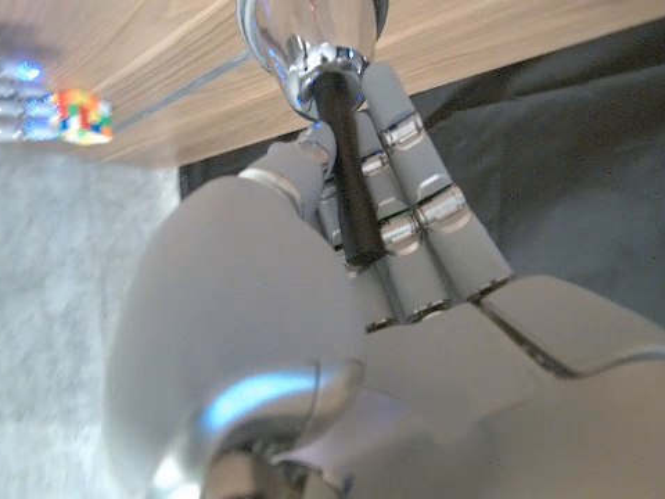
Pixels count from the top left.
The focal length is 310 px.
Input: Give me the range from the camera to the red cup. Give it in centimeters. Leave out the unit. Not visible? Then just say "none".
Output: none
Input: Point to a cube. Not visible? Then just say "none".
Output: (83,114)
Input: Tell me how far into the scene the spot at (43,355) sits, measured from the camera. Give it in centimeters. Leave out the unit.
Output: 75.8
